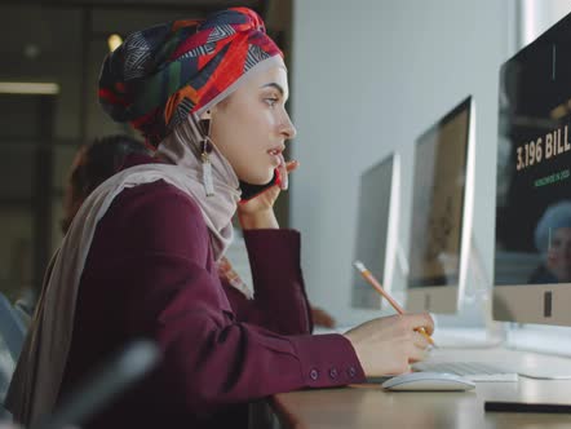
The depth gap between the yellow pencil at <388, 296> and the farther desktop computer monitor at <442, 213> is 1.4 ft.
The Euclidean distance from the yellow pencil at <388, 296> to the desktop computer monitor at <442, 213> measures 1.5 ft.
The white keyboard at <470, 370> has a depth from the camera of 5.7 ft.
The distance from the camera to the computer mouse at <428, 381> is 5.0 ft.
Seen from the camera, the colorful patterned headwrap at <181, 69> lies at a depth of 5.7 ft.
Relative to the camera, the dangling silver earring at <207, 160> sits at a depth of 5.9 ft.
